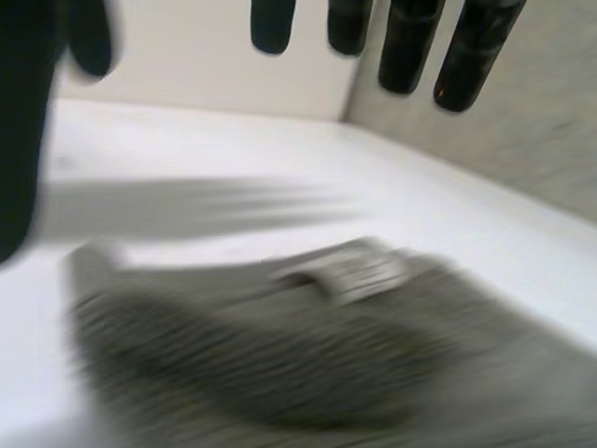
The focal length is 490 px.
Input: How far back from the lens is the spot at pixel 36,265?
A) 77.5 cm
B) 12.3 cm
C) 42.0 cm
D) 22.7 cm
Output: D
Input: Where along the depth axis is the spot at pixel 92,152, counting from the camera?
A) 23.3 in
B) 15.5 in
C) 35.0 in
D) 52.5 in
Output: B
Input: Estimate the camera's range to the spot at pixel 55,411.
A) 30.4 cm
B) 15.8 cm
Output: B
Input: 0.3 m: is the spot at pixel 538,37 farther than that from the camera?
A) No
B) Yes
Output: B
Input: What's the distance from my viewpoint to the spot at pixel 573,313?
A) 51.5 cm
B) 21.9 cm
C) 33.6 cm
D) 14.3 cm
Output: C
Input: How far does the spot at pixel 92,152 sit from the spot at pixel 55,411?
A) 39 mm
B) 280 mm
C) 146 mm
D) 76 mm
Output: B
